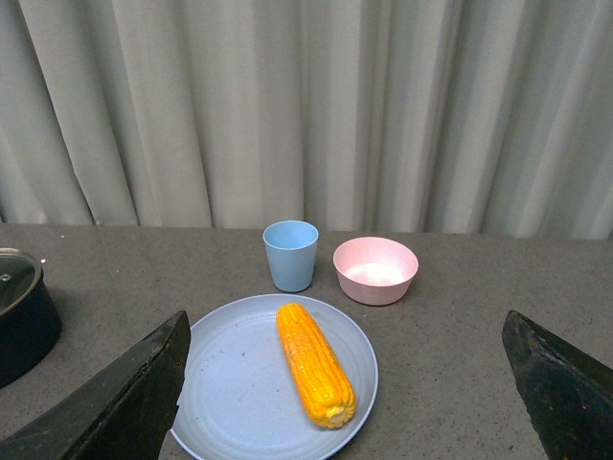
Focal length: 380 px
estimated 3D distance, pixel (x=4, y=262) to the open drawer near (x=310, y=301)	no open drawer in view
can see the pot	yes
Euclidean the plate near (x=231, y=384)–pixel (x=528, y=20)	61 centimeters
pixel (x=486, y=255) camera distance	64 centimeters
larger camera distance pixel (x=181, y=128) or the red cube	not visible
